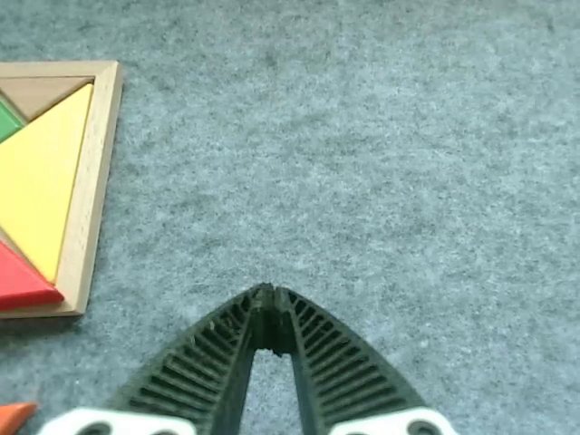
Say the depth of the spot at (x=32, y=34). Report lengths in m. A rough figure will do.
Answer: 0.22 metres
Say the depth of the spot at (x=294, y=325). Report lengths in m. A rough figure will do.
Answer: 0.10 metres
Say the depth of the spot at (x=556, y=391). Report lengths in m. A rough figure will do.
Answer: 0.15 metres
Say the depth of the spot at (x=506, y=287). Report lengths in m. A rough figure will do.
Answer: 0.17 metres
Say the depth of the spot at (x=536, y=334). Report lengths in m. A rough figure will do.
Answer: 0.16 metres
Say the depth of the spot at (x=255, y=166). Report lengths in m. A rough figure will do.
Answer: 0.19 metres
